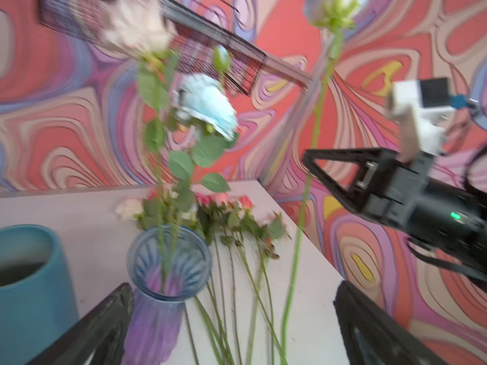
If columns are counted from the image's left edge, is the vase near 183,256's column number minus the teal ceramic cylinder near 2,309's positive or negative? Positive.
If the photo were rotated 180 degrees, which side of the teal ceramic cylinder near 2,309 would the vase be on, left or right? Left.
